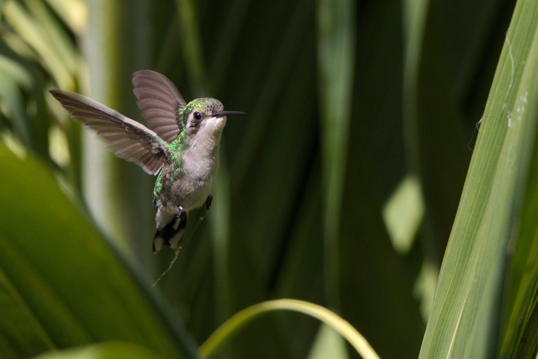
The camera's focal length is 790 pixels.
What's the distance to the hummingbird at (162, 146) from the camera position?
~0.314 meters.
What's the distance to the surface at (521, 234) from the camera position?
~0.238 meters.
What's the distance to the surface at (493, 128) from the camera position?
~0.246 meters.
What's the distance to the surface at (507, 114) from the camera position?
~0.244 meters.
What's the distance to the surface at (521, 288) from the camera position?
~0.244 meters.
What distance separates the surface at (507, 114) from the hummingbird at (162, 146)?
~0.136 meters.
Now find how far the surface at (493, 128) is from the surface at (521, 288).
~0.050 meters.
